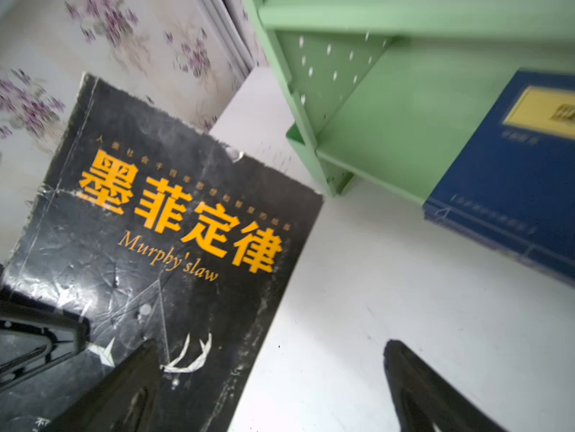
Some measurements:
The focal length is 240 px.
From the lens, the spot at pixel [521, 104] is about 210 millimeters away.
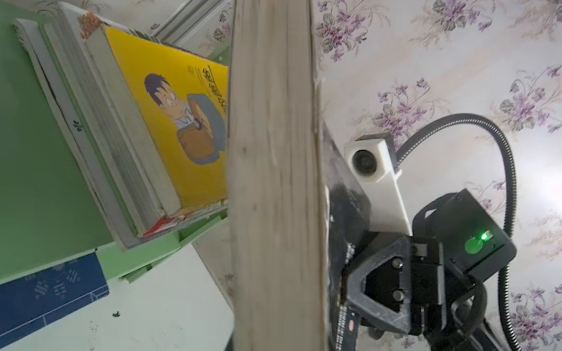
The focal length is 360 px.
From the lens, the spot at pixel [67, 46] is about 264 millimeters away.
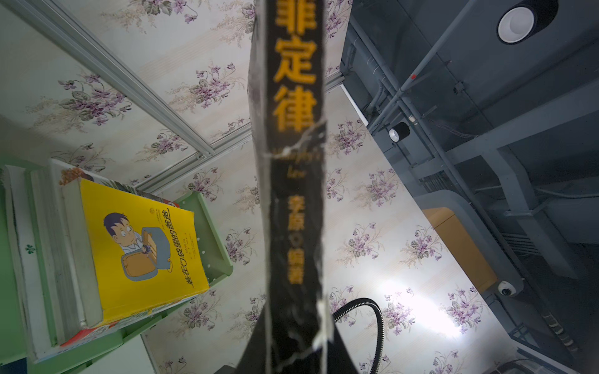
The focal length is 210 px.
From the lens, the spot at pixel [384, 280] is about 711 millimeters away.
